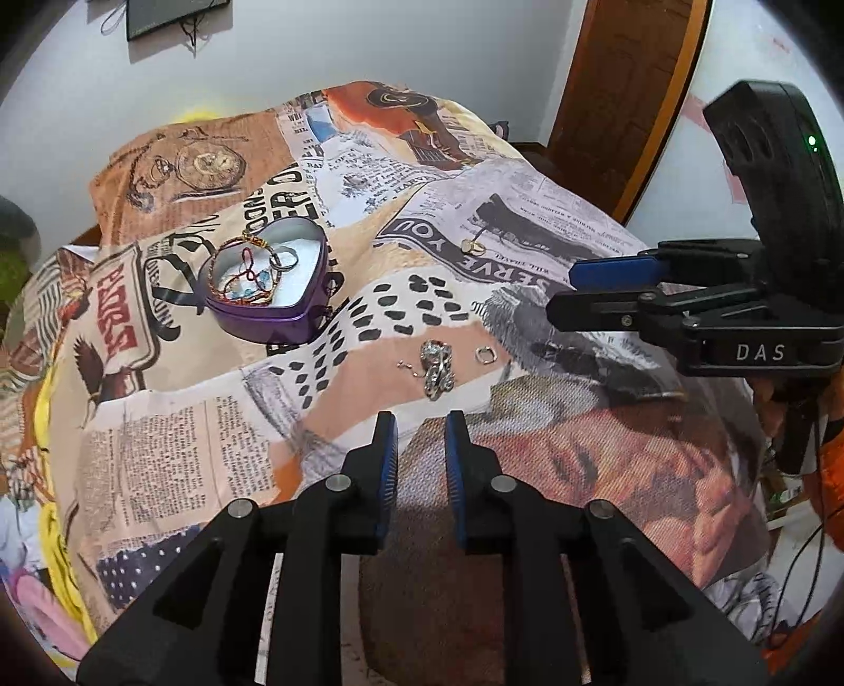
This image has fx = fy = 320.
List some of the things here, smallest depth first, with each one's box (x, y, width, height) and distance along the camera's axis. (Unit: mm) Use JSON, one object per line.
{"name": "silver ring", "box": [420, 339, 35, 62], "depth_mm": 164}
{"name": "silver ring", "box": [474, 346, 24, 19], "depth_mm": 164}
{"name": "purple heart-shaped box", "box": [198, 217, 144, 128], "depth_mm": 186}

